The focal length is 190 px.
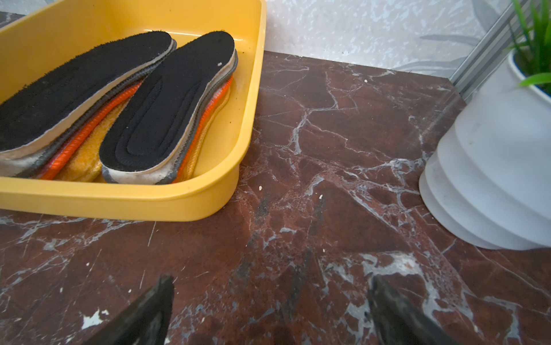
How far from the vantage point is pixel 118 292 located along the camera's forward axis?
0.14m

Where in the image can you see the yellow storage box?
(142, 203)

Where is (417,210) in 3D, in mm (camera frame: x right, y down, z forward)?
(152, 35, 197)

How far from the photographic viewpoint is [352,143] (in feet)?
0.79

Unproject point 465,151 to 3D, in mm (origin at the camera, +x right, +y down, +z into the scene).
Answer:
(152, -16, 149)

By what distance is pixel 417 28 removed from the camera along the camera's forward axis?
13.41 inches

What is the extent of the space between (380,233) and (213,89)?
8.71 inches

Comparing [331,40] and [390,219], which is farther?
[331,40]

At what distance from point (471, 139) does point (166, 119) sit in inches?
9.96

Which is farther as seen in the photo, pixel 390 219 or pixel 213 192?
pixel 390 219

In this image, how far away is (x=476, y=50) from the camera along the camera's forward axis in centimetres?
34.4

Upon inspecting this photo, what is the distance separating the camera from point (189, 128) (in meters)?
0.18

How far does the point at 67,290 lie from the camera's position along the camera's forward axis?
0.14 m

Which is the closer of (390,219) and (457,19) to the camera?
(390,219)

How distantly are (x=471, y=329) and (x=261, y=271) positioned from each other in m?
0.16

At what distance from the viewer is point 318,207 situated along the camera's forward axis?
0.19 metres

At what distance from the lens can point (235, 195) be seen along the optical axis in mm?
185

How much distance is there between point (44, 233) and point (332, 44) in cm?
46.2
